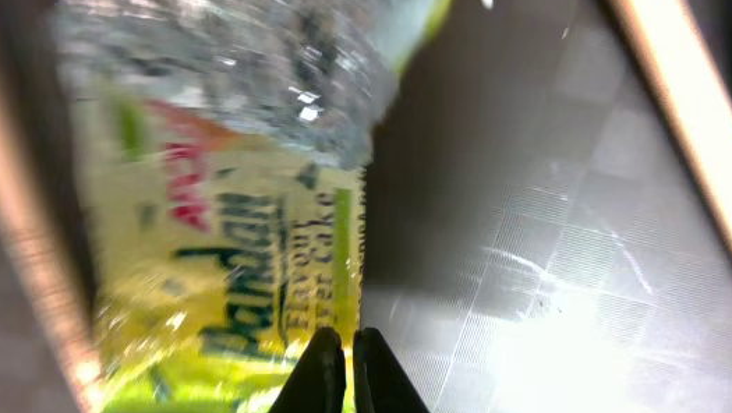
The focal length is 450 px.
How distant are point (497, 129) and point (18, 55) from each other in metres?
0.098

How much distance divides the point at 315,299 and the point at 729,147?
0.086 metres

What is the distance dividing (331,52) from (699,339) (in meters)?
0.098

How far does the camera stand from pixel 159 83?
8.3cm

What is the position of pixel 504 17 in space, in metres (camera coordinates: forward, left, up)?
(0.083, -0.025, 0.035)

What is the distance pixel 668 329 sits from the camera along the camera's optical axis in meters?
0.100

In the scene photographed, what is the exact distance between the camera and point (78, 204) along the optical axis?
98 millimetres

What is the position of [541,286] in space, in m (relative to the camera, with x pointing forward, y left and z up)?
(0.099, -0.037, -0.017)

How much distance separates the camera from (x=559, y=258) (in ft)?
0.316

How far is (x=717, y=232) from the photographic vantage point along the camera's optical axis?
93 millimetres

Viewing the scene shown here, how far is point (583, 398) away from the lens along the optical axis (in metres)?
0.107

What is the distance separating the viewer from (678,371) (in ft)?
0.338

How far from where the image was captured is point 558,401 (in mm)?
107

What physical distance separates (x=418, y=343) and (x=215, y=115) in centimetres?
6.6

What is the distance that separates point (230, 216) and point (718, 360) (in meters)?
0.109

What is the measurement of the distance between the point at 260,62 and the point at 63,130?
0.155 feet

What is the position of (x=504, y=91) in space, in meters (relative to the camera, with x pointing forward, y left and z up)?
(0.087, -0.026, 0.022)

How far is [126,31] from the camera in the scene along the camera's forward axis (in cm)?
8.2
